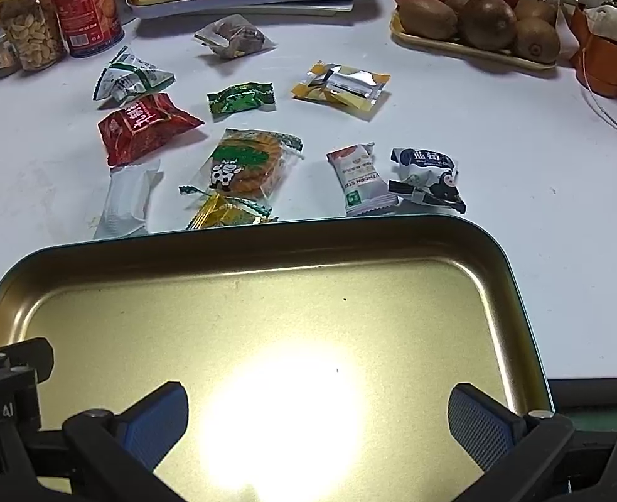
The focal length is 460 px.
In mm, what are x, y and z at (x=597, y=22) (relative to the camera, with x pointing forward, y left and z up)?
(373, -293, 239)

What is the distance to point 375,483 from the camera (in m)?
0.208

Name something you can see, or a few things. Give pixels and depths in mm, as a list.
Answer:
- gold-lined tin tray [511, 302]: 237 mm
- cow-print biscuit pack [244, 164]: 323 mm
- red packet [144, 126]: 349 mm
- green candy [242, 100]: 396 mm
- white table [592, 239]: 302 mm

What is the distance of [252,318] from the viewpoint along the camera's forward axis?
0.269 m

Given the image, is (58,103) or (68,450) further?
(58,103)

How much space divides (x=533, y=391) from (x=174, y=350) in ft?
0.649

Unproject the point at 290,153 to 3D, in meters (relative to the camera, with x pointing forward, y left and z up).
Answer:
(0.363, 0.014, 0.076)

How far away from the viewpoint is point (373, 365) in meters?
0.247

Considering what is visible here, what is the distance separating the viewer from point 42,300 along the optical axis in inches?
11.06

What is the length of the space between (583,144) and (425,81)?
0.532 feet

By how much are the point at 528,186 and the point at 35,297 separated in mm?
370

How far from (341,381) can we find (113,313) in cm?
14.7

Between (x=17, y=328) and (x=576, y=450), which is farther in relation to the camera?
(x=17, y=328)

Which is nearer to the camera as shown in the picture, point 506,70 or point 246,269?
point 246,269

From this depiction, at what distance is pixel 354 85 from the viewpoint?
39.4 centimetres

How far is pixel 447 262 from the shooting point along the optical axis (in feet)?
0.918

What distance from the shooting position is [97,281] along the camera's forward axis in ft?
0.939

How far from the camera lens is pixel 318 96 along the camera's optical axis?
40.0 cm
